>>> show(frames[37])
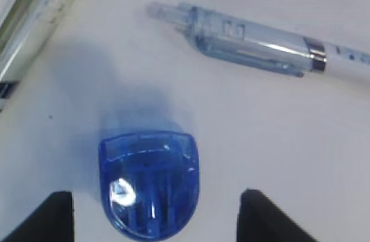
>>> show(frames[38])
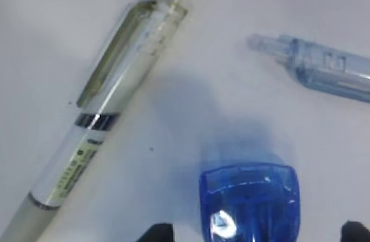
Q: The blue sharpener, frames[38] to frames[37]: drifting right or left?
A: left
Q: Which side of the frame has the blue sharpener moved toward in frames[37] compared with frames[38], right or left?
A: left
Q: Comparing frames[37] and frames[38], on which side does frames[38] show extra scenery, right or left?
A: left
